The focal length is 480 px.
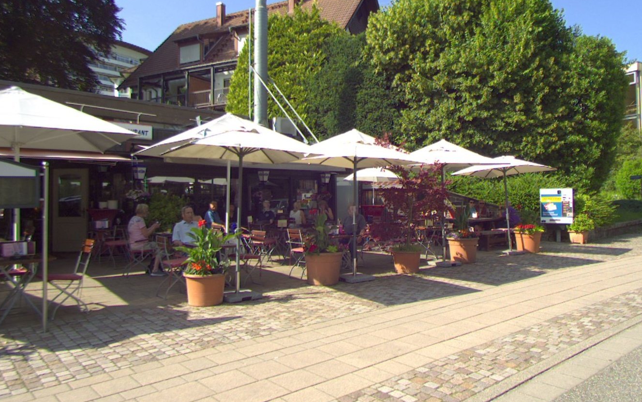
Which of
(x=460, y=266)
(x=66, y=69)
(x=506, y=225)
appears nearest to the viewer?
(x=460, y=266)

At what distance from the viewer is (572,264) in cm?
967

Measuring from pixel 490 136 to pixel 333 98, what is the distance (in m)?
6.36

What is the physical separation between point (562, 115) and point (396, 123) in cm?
588

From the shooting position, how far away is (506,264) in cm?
977

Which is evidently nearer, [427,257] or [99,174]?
[427,257]

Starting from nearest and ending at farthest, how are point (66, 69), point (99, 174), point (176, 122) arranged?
point (99, 174) < point (176, 122) < point (66, 69)

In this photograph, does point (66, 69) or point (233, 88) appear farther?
point (66, 69)

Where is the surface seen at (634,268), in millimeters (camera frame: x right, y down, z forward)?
(6064, 1252, 9199)

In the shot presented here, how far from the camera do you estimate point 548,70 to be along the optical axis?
16512 millimetres

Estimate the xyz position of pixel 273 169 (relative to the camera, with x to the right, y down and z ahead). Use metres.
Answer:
(-1.37, -0.86, 13.78)

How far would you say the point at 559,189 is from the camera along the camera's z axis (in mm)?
14402

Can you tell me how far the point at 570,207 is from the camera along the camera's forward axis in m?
14.2

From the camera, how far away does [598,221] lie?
15.3 metres

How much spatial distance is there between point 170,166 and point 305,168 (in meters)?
3.59

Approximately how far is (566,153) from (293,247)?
11.9 m

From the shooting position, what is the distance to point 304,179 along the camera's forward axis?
1492cm

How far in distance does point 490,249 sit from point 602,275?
4201 mm

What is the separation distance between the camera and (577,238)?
1419 cm

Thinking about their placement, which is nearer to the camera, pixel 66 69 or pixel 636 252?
pixel 636 252

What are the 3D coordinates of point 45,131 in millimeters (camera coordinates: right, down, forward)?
(-4615, -1115, 8116)

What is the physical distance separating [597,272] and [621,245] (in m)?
5.48

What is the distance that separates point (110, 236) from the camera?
991 cm
